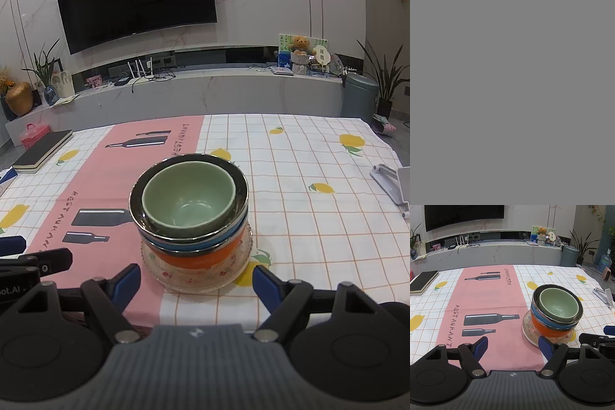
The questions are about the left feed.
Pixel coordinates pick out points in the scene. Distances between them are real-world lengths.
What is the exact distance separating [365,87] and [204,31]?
118.9 cm

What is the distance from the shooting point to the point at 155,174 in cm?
27.6

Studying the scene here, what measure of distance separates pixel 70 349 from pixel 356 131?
0.75 metres

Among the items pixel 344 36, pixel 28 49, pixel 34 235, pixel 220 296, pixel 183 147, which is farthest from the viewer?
pixel 28 49

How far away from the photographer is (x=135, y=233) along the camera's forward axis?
367 mm

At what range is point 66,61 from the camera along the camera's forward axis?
1.57 meters

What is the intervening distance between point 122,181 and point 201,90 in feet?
4.30

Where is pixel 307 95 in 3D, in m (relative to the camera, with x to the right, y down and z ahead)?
(0.730, -0.779, 1.444)

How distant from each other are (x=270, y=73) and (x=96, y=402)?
1.76 m

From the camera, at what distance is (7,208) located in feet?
1.52

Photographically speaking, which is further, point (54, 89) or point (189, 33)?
point (54, 89)

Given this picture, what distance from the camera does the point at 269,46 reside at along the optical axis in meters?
1.45

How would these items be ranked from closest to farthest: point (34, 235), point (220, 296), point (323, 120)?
point (220, 296) → point (34, 235) → point (323, 120)

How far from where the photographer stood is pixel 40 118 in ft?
5.65

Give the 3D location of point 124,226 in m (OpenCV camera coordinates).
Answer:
(-0.135, 0.036, 0.380)

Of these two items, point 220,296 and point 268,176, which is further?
point 268,176

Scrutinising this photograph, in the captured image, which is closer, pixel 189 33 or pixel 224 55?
pixel 189 33

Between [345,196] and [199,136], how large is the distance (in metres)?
0.37

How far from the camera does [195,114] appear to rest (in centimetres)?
166.5

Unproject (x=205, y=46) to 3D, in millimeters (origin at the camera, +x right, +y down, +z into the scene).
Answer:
(11, -1206, 1505)

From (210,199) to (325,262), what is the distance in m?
0.19

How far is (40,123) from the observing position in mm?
1762

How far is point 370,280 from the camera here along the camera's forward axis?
26.0 centimetres
